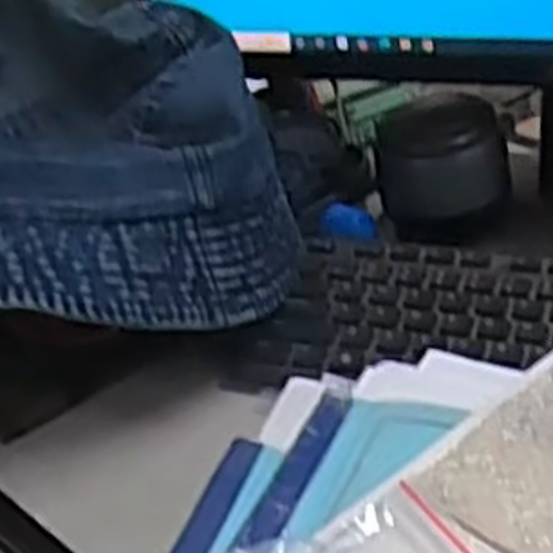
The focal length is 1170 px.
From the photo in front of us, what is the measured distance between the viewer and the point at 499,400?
49.2cm

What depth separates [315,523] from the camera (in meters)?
0.443

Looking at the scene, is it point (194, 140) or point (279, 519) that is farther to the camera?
point (194, 140)

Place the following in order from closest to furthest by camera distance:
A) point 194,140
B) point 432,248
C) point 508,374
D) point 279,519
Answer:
point 279,519 < point 508,374 < point 194,140 < point 432,248

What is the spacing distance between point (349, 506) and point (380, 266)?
213 millimetres

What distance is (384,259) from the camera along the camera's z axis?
63.9 centimetres

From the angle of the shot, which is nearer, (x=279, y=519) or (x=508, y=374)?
(x=279, y=519)

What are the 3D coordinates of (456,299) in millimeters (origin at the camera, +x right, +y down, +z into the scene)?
(94, 12, 604)

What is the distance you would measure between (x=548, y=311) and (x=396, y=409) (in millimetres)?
129

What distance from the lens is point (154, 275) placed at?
21.30 inches

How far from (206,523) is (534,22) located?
32.9 cm

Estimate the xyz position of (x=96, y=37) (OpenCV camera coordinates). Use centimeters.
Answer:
(-9.3, -12.5, 62.2)

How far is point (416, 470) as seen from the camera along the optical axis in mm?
450

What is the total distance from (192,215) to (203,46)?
0.109m

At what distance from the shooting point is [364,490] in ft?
1.489

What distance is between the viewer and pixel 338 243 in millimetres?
661

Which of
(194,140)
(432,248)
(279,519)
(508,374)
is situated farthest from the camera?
(432,248)

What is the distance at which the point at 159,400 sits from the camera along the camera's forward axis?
0.588 meters

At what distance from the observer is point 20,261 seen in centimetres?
52.5

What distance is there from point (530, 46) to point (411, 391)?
0.220 m

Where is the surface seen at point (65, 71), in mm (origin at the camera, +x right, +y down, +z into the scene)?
(-111, -109, 634)

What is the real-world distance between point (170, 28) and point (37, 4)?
0.069m
